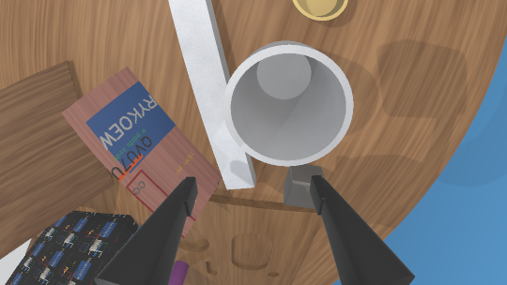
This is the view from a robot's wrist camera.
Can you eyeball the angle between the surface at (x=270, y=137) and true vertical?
approximately 3°
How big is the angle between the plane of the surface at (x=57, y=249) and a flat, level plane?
approximately 90°
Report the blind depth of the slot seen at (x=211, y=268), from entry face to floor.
approximately 6 mm
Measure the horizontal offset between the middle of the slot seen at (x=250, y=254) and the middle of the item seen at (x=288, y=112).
approximately 188 mm
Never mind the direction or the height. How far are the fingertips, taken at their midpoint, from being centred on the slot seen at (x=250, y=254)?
approximately 134 mm
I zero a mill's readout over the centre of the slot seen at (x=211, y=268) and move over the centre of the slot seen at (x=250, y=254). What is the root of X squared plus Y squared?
approximately 70 mm
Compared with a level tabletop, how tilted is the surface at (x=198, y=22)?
approximately 0°
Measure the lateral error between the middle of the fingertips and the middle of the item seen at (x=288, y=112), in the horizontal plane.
approximately 55 mm
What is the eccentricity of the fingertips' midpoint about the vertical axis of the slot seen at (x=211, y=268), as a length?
approximately 192 mm
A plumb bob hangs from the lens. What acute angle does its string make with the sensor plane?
approximately 59°
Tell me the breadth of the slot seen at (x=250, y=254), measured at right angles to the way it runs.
approximately 42 mm
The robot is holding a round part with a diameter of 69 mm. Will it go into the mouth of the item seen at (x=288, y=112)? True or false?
false
